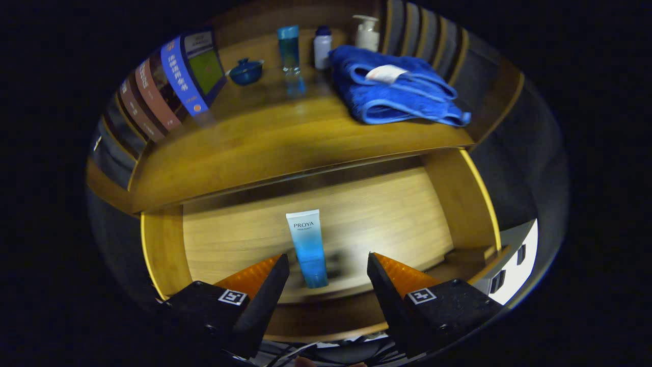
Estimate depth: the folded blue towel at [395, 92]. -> 135 mm.
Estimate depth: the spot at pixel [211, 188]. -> 134 mm.
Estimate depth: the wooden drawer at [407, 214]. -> 248 mm.
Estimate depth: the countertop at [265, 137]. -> 162 mm.
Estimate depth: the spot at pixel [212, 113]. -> 189 mm.
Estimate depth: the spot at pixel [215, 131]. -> 170 mm.
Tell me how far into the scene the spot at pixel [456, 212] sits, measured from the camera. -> 219 mm.
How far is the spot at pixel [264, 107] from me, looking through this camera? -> 188 mm.
